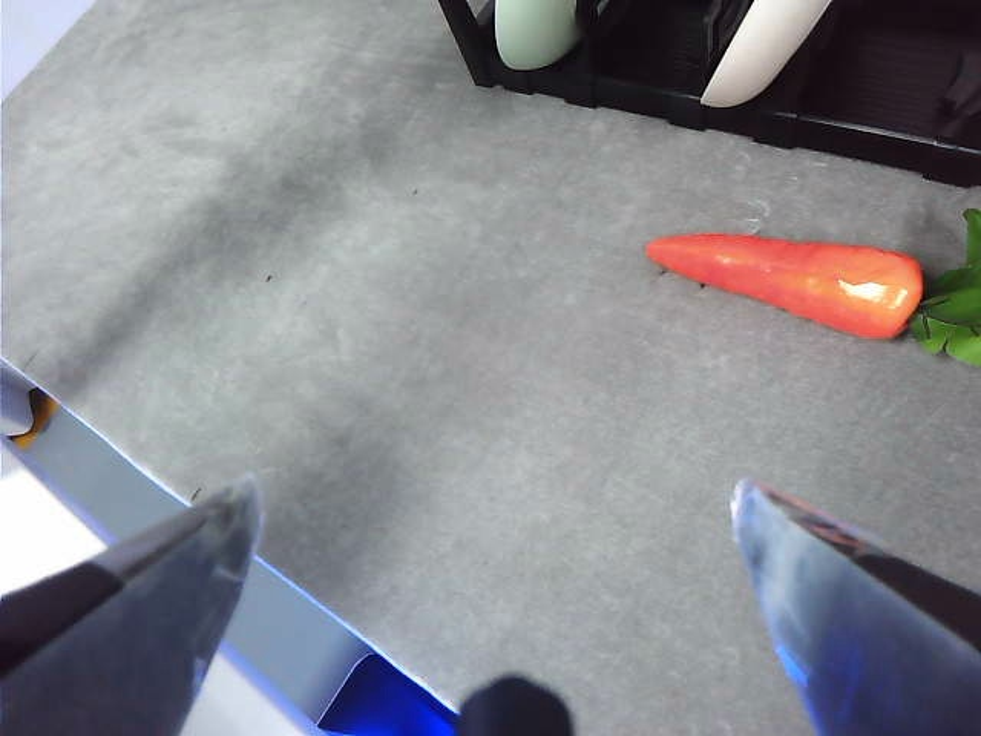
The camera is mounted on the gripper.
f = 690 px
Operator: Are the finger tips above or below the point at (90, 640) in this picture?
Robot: above
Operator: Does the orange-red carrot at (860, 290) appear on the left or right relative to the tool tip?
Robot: right
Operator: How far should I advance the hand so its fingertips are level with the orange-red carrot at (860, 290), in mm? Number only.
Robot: 195
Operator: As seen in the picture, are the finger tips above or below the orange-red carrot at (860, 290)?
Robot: below
